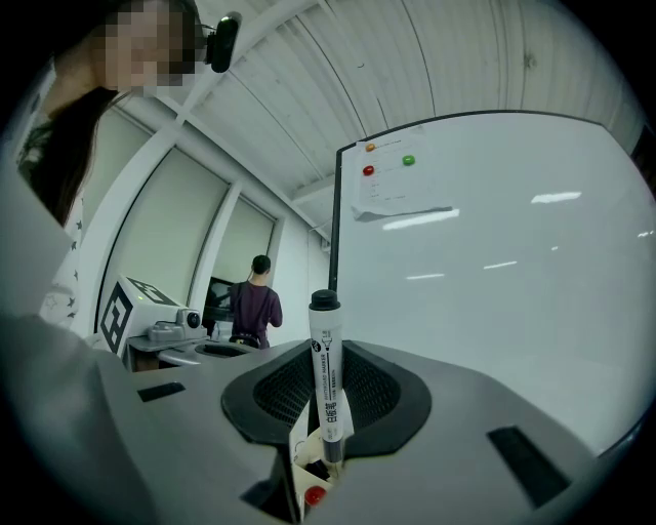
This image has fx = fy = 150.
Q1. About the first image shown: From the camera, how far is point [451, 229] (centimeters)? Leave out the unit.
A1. 21.5

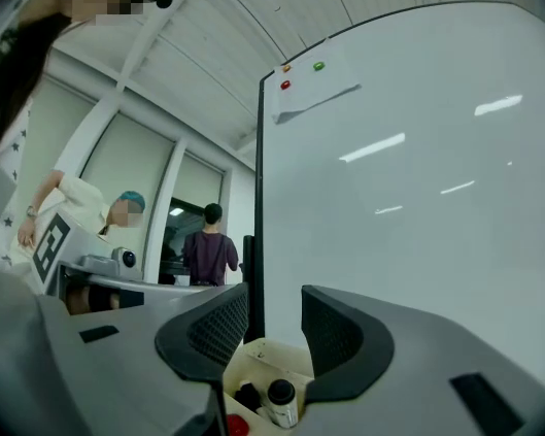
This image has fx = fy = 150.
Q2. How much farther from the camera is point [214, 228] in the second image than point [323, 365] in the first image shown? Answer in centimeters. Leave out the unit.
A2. 128.6

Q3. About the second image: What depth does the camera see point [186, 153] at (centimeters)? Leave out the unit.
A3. 181.8

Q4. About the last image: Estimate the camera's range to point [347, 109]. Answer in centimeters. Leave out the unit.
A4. 20.9

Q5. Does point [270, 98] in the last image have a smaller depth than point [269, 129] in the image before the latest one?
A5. Yes

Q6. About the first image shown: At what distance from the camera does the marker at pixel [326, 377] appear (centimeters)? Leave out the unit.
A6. 8.3

